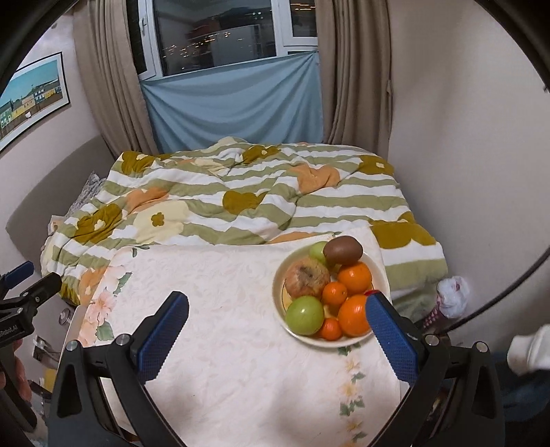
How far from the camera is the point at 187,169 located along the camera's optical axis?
3.152 ft

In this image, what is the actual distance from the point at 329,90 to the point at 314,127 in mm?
356

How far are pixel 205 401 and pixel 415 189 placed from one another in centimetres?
117.1

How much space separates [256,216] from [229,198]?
18.3 centimetres

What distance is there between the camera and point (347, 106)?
108.9 cm

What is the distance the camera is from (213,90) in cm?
119.2

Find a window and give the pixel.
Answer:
(213, 34)

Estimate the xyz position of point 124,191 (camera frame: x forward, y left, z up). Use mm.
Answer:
(946, 849, 243)

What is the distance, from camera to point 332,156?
1.084 m

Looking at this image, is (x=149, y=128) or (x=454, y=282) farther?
(x=149, y=128)

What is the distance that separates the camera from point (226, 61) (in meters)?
1.046

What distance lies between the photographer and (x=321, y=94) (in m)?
1.140

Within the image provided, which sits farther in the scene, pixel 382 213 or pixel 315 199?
pixel 315 199

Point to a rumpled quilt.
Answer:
[241, 203]

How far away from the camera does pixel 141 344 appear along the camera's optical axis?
0.203 feet

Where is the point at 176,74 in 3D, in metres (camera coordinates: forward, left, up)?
(1.065, 0.714, 1.150)

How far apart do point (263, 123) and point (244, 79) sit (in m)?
0.363

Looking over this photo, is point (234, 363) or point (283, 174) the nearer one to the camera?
point (234, 363)

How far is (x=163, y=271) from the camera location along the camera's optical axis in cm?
41.4
